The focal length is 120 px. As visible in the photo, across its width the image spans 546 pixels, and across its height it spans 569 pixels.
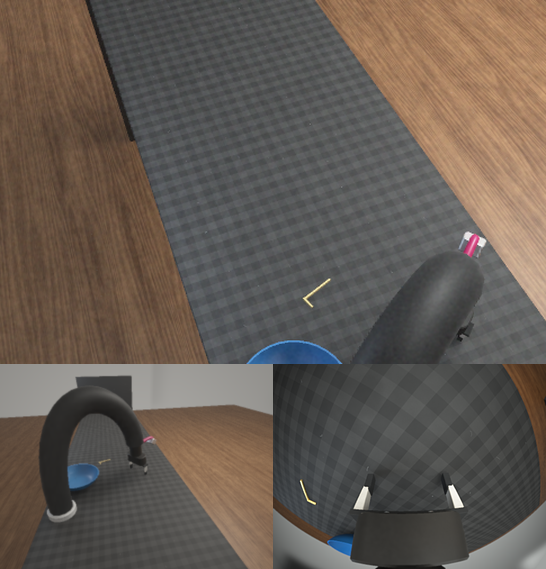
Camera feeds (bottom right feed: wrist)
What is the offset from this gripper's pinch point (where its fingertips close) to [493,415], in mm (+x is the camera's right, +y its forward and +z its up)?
(94, -40, 68)

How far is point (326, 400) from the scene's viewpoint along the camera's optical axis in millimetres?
88

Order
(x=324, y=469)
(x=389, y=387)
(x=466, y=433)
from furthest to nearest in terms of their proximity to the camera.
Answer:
1. (x=324, y=469)
2. (x=466, y=433)
3. (x=389, y=387)

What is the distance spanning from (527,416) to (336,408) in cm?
23.3

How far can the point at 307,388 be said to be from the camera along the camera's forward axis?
0.07 metres

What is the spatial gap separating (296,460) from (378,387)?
168 millimetres

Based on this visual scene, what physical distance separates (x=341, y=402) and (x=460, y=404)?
0.384ft

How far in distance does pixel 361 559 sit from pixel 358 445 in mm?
107

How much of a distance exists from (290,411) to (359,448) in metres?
0.12

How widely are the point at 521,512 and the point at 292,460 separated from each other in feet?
1.90

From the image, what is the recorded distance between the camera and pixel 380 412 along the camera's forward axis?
0.329 ft

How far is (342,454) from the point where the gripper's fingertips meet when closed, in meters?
0.08

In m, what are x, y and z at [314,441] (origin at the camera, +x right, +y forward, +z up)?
(-0.118, 0.112, 0.032)

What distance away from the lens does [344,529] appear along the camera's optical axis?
0.778 ft

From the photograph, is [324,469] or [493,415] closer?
[493,415]

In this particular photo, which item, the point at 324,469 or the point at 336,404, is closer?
the point at 336,404

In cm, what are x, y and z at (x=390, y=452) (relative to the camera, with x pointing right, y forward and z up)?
(-2.0, 12.4, 1.5)

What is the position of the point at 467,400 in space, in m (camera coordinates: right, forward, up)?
(0.057, 0.093, 0.063)

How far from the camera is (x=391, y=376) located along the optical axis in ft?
0.27

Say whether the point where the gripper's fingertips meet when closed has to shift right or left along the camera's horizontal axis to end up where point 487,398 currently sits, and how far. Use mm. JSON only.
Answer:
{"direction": "right", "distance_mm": 81}

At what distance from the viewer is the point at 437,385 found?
0.09 metres

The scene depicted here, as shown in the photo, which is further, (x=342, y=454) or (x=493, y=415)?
(x=342, y=454)

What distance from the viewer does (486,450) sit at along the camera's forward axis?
122 mm

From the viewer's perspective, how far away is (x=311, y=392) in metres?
0.08

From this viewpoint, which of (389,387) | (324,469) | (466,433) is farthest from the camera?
(324,469)

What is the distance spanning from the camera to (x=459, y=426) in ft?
0.35
